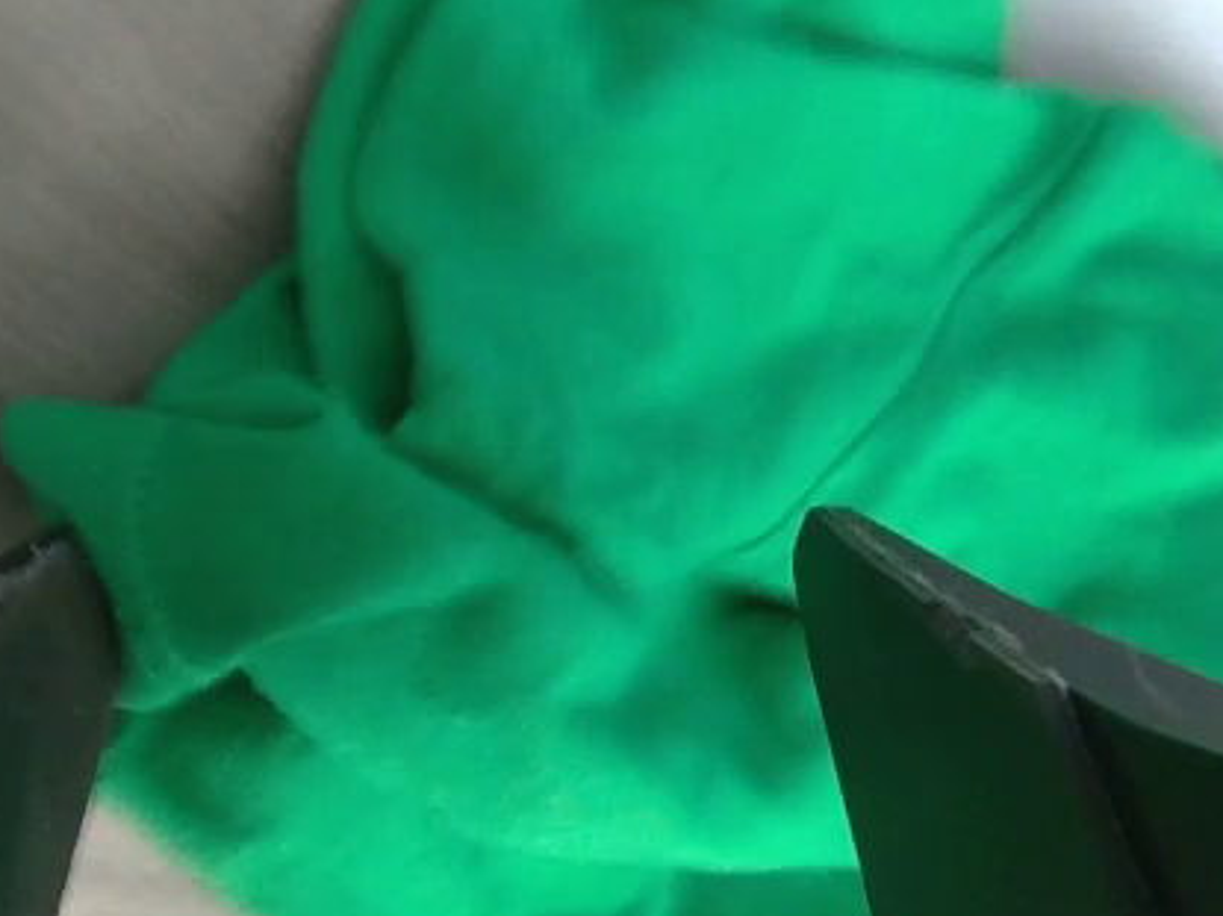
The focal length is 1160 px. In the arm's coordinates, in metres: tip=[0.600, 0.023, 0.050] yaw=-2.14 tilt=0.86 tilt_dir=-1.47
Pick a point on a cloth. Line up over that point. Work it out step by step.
Cloth: at (691, 245)
Where the gripper would land: (451, 506)
Offset right in the picture ≈ 0.054 m
Offset up in the picture ≈ 0.025 m
Picture right, in the arm's axes = (cos(yaw), sin(yaw)) = (cos(-2.14), sin(-2.14)) = (-0.539, -0.842)
Picture up, in the arm's axes = (-sin(yaw), cos(yaw)) = (0.842, -0.539)
Move = offset right × picture right + offset up × picture up = 0.054 × (-0.539, -0.842) + 0.025 × (0.842, -0.539) = (-0.008, -0.059) m
Target = tip + move = (0.600, 0.023) + (-0.008, -0.059) = (0.592, -0.036) m
Length of the move = √((-0.008)² + (-0.059)²) = 0.060 m
Lined up already (within 0.02 m)? 0.060 ≥ 0.02, so no
